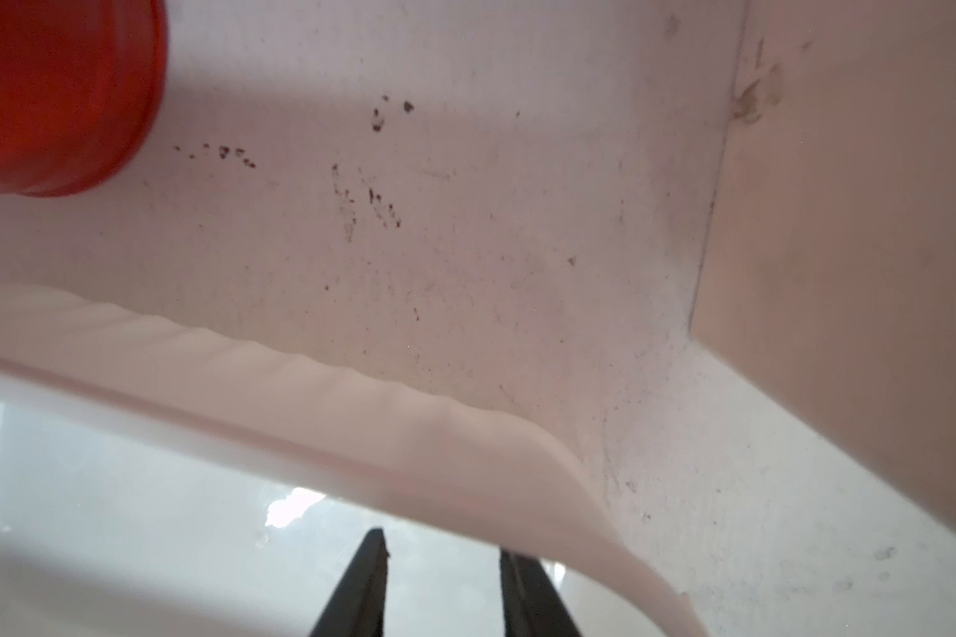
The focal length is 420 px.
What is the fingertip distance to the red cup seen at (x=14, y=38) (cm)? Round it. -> about 14 cm
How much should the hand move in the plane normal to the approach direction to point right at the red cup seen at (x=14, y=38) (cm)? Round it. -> left: 9 cm, up: 10 cm
